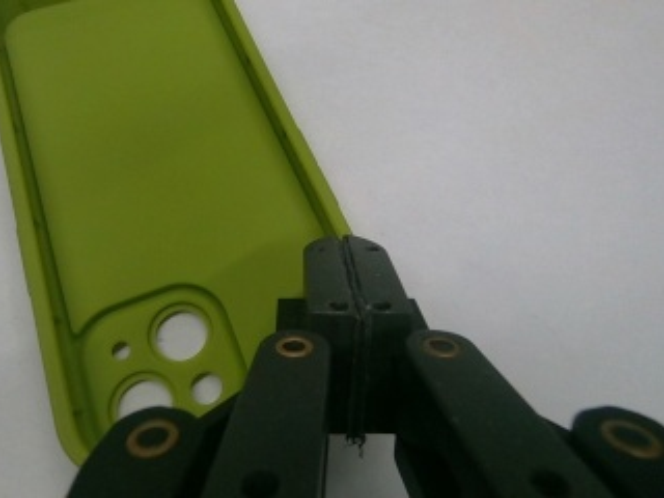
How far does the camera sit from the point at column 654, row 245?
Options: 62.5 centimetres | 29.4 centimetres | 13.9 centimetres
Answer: 13.9 centimetres
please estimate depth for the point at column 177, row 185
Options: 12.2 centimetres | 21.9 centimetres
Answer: 12.2 centimetres
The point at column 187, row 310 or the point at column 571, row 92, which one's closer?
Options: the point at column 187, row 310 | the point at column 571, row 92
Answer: the point at column 187, row 310
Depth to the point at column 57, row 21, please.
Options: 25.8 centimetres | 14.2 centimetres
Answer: 14.2 centimetres
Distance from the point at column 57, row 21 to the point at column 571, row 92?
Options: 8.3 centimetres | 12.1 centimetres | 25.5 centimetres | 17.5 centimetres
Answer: 17.5 centimetres
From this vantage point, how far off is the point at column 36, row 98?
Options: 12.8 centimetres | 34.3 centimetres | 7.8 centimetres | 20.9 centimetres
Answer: 12.8 centimetres
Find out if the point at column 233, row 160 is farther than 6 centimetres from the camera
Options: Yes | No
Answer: Yes
